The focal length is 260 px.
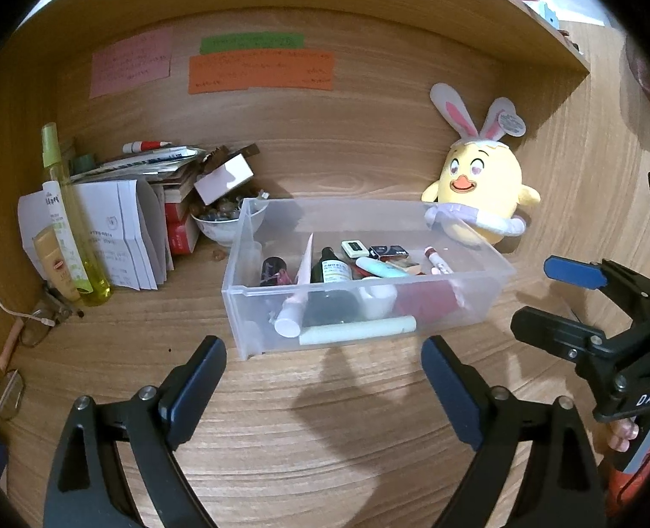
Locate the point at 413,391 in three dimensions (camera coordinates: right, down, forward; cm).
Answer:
(7.1, 10.3, 18.5)

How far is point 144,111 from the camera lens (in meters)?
0.270

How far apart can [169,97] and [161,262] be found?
24.2cm

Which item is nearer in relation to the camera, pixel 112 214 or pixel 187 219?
pixel 112 214

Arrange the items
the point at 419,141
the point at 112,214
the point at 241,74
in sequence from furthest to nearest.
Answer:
the point at 419,141
the point at 241,74
the point at 112,214

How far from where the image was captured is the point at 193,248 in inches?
12.45

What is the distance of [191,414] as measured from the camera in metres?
0.069

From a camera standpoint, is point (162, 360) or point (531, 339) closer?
point (531, 339)

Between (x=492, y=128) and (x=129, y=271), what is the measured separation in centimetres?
56.6

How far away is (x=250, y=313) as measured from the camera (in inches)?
6.85

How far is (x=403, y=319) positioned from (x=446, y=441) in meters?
0.111

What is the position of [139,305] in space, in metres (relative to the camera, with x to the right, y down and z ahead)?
(-0.208, 0.046, 0.239)

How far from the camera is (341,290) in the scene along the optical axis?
177 mm

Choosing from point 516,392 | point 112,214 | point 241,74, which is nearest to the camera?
point 516,392

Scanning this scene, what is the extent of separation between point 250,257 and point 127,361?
6.45 inches

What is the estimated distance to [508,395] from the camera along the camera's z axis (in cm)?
6.3

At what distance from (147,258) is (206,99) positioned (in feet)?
0.779

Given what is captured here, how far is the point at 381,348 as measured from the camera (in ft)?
0.733

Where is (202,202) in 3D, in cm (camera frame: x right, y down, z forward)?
(-15.9, -8.0, 30.9)

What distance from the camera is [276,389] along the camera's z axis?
184 mm

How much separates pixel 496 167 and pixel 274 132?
0.331 metres

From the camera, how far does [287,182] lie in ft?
1.300

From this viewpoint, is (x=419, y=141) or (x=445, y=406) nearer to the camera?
(x=445, y=406)
